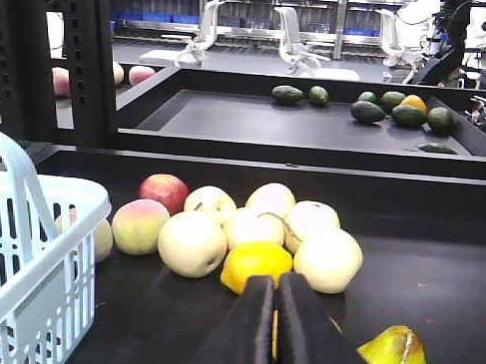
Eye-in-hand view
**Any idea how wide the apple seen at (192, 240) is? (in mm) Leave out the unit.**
84

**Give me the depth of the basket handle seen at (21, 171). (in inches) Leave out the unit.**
13.7

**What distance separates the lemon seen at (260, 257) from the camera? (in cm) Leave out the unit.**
58.6

